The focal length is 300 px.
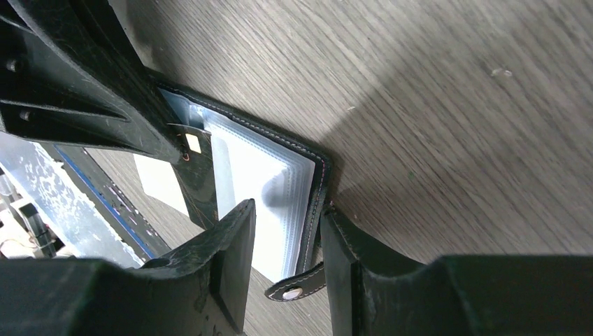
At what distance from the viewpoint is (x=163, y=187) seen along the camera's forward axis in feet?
0.761

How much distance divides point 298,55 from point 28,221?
841 millimetres

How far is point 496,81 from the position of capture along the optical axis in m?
0.084

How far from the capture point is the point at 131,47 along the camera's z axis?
141 millimetres

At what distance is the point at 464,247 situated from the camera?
0.117 metres

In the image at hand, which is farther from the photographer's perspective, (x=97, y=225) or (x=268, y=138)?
(x=97, y=225)

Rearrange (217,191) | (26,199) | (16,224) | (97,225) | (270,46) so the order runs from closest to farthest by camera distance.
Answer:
(270,46)
(217,191)
(97,225)
(26,199)
(16,224)

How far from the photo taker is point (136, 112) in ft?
0.470

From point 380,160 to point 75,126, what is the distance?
15.2 centimetres

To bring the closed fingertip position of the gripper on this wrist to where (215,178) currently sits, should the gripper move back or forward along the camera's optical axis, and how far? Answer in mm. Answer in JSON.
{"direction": "forward", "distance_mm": 22}

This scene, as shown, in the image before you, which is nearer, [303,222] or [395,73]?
[395,73]

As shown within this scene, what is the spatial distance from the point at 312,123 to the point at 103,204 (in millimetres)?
331

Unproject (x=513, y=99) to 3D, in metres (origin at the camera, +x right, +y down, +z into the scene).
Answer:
(0.062, -0.020, 0.084)

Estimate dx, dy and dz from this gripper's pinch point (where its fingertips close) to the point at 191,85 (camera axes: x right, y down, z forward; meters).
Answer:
(-0.051, -0.064, 0.011)

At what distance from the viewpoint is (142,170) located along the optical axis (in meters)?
0.245

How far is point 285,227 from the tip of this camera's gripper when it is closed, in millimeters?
14

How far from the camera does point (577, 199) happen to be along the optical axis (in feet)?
0.289

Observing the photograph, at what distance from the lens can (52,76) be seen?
0.133 m

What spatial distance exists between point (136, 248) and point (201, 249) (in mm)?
339

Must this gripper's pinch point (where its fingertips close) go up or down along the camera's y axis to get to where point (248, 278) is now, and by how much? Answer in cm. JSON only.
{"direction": "down", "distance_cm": 2.6}

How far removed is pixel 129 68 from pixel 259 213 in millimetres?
94

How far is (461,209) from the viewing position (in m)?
0.110

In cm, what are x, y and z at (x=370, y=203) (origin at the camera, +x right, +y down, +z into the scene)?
(3.4, 1.4, 13.2)

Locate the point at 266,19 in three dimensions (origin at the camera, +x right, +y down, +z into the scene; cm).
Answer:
(-1.0, -5.9, 11.6)

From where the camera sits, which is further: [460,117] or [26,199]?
[26,199]

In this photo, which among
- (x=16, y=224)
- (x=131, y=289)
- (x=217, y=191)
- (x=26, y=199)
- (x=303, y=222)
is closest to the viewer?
(x=131, y=289)

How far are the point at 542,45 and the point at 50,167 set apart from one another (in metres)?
0.522
